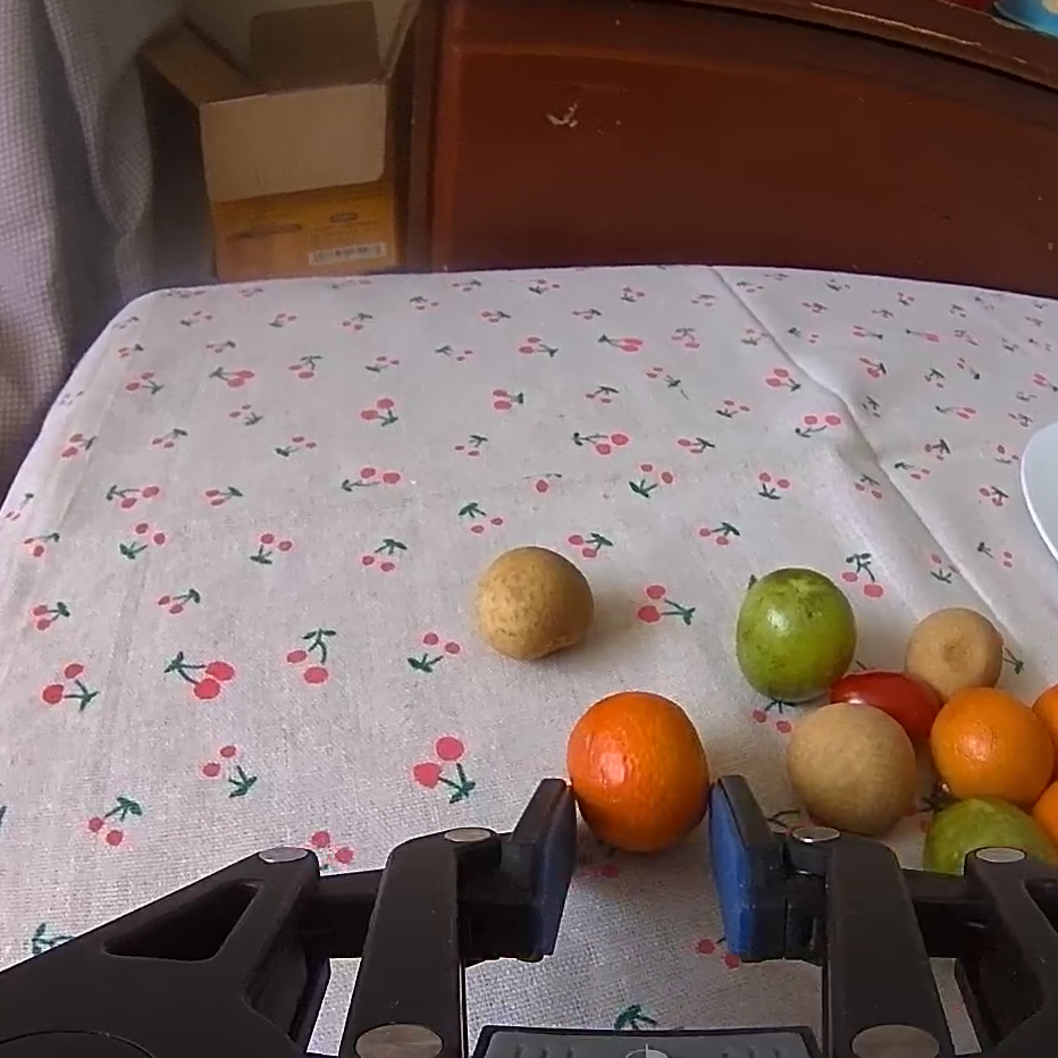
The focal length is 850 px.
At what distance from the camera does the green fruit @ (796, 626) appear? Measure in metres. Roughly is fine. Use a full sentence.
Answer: The green fruit @ (796, 626) is at a depth of 0.19 m.
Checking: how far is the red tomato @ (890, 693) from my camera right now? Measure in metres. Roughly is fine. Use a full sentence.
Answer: The distance between the lens and the red tomato @ (890, 693) is 0.19 m.
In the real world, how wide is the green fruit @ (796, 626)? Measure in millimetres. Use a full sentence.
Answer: The true width of the green fruit @ (796, 626) is 28 mm.
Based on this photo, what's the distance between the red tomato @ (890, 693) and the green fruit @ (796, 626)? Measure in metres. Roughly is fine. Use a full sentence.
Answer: A straight line from the red tomato @ (890, 693) to the green fruit @ (796, 626) would be 0.03 m long.
